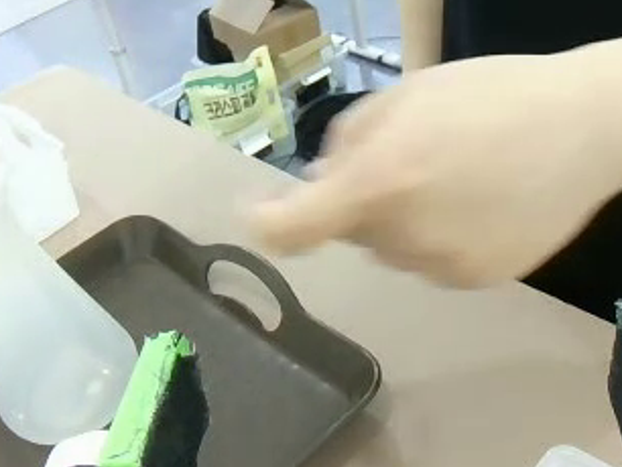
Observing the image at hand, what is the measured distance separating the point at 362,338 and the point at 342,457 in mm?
94

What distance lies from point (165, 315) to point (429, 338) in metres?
0.191

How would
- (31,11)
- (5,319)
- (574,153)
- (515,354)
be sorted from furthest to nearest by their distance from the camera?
(31,11) → (515,354) → (5,319) → (574,153)

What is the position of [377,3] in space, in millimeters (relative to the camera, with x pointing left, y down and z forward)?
(-285, -1027, 3165)

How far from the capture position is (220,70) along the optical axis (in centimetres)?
210.9

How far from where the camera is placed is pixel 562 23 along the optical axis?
0.400 meters

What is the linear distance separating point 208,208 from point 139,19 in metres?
3.248

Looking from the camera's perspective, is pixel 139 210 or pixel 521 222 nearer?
pixel 521 222

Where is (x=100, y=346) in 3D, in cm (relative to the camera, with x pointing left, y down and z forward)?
(13.0, 7.0, 43.9)

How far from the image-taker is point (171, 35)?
130.94 inches

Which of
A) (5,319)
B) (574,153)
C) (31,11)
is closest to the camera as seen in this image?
(574,153)

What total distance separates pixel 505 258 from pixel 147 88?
2845mm

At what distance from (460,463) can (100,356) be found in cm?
22.2

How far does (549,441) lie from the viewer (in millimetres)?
385

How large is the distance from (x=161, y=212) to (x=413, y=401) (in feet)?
0.993

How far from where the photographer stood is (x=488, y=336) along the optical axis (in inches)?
17.94

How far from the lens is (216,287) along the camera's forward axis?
1.726ft

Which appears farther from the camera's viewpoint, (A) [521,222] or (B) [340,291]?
(B) [340,291]

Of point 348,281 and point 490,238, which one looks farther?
point 348,281

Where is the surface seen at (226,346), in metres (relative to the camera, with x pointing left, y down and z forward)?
(0.057, 0.076, 0.492)

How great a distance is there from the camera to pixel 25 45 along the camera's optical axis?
11.937ft

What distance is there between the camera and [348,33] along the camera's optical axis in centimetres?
298.5

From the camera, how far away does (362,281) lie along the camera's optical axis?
0.521 metres
